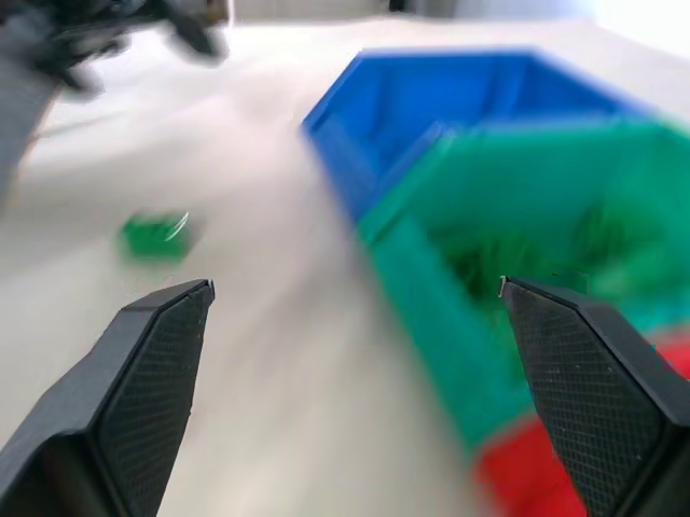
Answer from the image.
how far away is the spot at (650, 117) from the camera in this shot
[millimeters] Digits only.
227
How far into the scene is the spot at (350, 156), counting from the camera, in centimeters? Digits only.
24.6
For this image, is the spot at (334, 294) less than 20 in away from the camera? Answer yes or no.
yes
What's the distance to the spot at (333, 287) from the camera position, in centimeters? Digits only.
23.3
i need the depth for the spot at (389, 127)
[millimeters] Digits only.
315
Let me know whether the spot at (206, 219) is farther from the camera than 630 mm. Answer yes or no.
no
